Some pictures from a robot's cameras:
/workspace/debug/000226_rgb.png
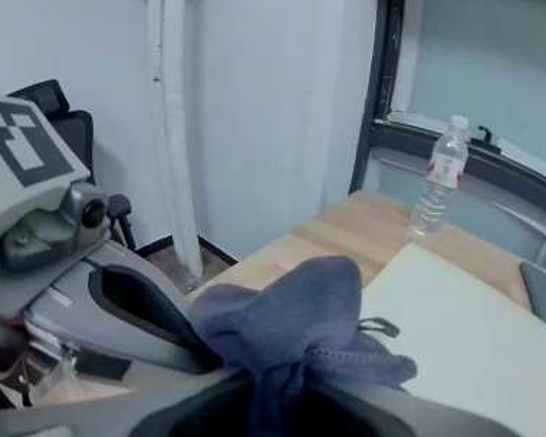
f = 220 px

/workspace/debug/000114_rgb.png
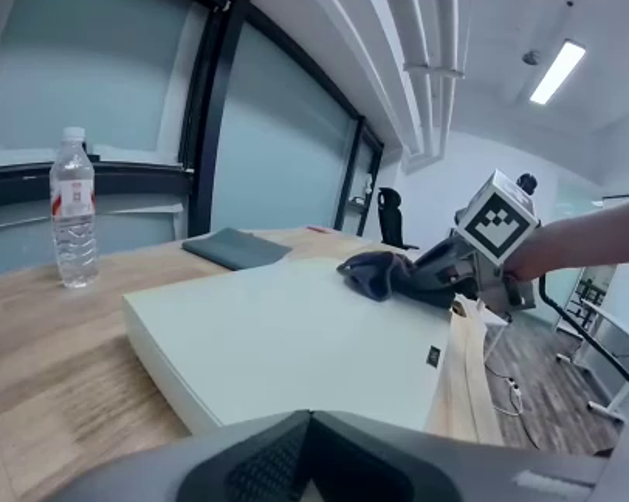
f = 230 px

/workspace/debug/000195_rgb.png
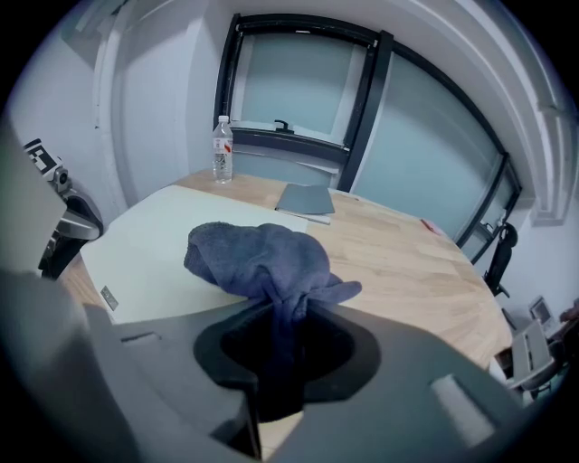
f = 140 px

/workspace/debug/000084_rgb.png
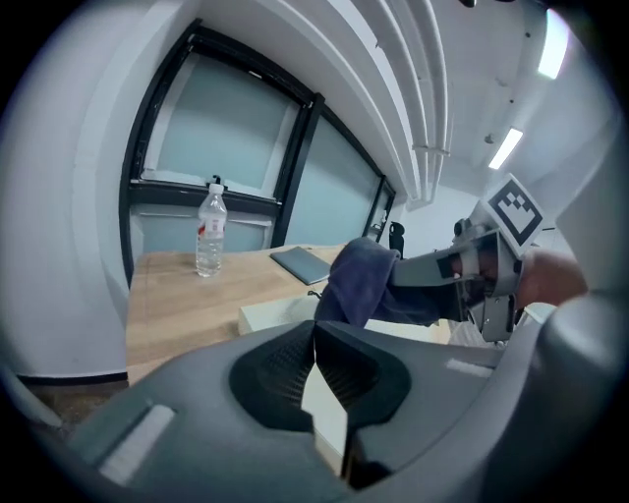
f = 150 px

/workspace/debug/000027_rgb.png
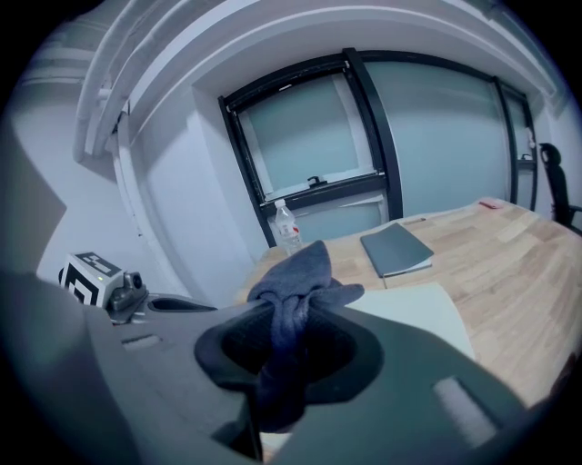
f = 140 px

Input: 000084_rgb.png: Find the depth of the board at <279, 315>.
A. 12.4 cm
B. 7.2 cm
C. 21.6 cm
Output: C. 21.6 cm
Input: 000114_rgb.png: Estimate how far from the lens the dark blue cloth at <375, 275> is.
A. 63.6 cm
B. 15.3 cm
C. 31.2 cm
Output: C. 31.2 cm
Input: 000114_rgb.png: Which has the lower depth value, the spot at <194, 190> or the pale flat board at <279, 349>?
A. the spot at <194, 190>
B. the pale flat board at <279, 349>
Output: B. the pale flat board at <279, 349>
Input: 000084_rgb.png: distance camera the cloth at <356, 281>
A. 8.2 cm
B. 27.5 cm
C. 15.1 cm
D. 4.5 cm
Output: C. 15.1 cm
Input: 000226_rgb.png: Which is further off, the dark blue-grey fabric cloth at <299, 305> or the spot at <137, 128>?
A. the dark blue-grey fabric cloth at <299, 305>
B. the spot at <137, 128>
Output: B. the spot at <137, 128>
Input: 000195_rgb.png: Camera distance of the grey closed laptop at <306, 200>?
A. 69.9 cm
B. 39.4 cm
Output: B. 39.4 cm
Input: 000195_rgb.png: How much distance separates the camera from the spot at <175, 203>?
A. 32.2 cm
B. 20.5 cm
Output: B. 20.5 cm
